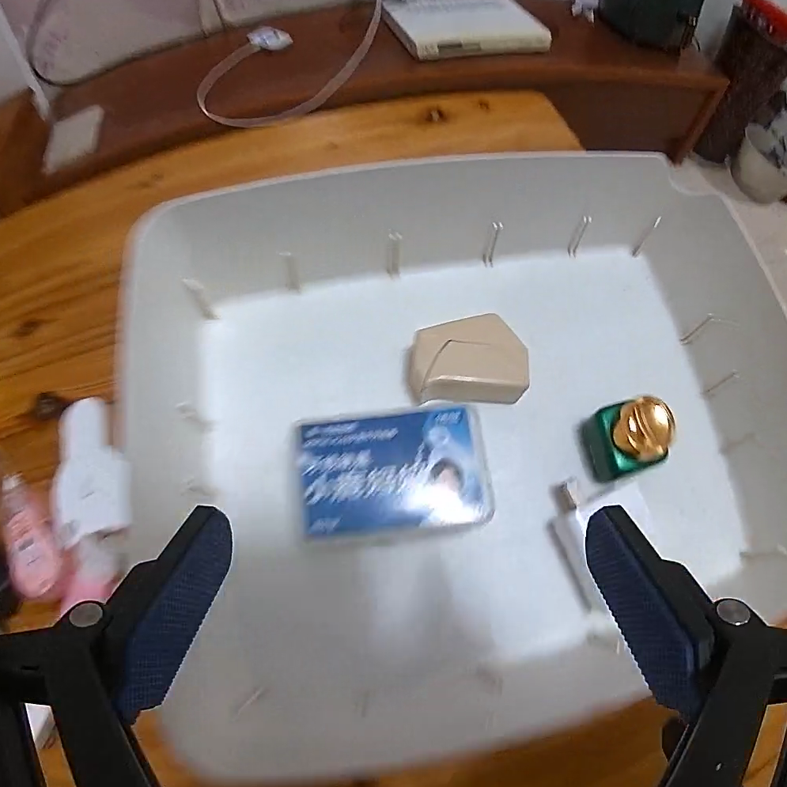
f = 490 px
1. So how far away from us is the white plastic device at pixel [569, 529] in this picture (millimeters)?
216 millimeters
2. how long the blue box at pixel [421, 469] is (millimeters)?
82 millimeters
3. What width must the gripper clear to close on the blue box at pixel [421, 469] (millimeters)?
51 millimeters
